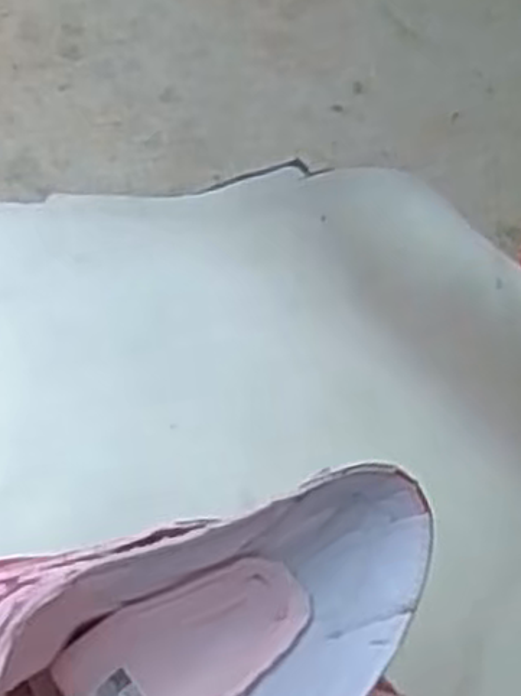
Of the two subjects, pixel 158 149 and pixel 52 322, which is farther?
pixel 158 149

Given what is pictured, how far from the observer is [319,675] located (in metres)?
0.538

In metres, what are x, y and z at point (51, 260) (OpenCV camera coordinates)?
(-0.209, -0.088, 1.021)

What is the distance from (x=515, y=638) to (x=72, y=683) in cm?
41.0

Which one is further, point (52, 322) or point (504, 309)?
point (52, 322)

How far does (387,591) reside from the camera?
0.541m

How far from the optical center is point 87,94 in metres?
1.198

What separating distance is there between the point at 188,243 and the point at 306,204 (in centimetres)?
13.3

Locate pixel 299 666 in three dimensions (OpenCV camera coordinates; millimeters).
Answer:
(21, 168, 545)

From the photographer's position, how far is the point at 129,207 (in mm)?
1077

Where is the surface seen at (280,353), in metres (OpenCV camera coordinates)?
(0.019, 0.004, 0.935)

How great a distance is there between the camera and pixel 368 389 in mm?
891

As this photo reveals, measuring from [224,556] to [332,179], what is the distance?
53.0cm

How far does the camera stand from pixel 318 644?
0.546 m

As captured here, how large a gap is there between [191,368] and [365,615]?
441 mm

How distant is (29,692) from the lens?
582 mm

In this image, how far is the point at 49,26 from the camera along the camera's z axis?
127.8 cm

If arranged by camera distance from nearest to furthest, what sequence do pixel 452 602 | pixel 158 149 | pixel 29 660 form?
pixel 29 660 < pixel 452 602 < pixel 158 149

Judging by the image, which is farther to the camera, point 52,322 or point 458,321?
point 52,322

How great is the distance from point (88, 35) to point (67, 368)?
0.522m

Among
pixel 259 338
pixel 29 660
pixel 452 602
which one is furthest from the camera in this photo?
pixel 259 338

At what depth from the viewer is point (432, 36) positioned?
1.287 m

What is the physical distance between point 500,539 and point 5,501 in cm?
41.2
